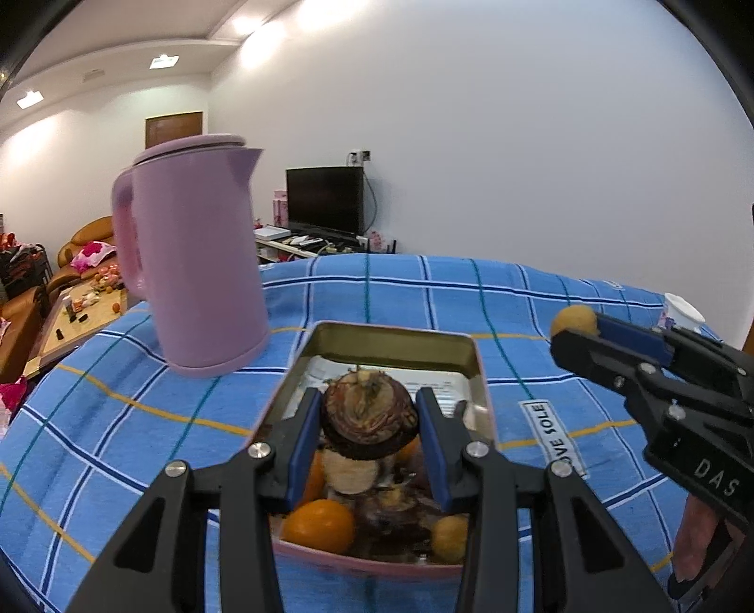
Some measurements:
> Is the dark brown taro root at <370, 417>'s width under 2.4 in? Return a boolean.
True
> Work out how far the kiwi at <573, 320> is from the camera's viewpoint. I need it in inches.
4.3 in
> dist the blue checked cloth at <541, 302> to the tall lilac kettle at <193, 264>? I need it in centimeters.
43.1 cm
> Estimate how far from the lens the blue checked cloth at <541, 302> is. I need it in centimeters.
36.6 cm
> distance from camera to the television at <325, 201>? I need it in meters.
1.797 m
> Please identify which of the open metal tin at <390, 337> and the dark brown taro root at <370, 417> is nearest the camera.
The dark brown taro root
